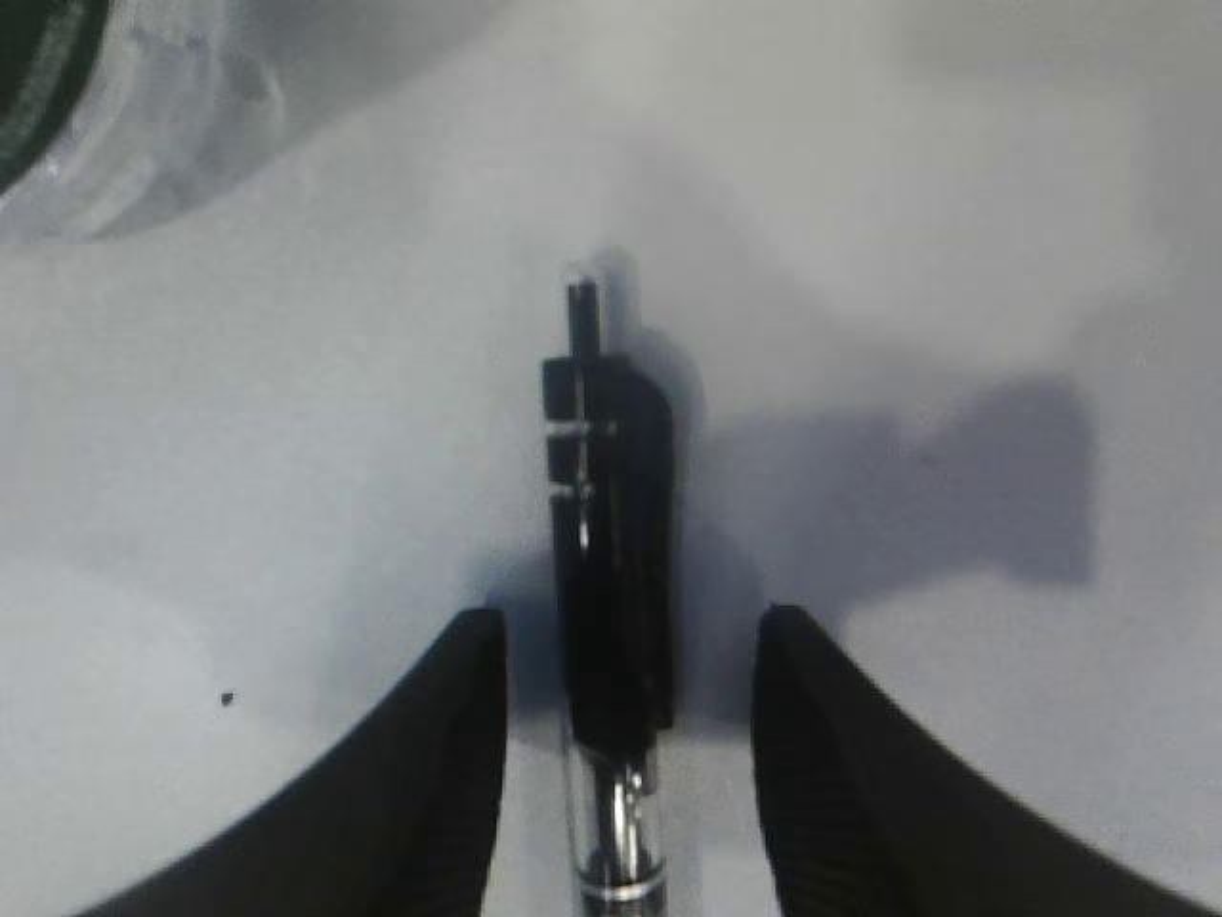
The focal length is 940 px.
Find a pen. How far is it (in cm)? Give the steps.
Position in the image: (608, 415)
Edges: (559, 601), (667, 595)
Apparent span = sqrt((667 - 559)^2 + (601 - 595)^2) = 108 px
Actual span ≈ 1.4 cm
Distance from the camera = focal length * actual span / apparent span = 940 * 1.4 / 108 = 12.2 cm
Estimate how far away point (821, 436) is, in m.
0.121
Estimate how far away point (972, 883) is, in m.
0.065
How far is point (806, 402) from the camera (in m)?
0.120
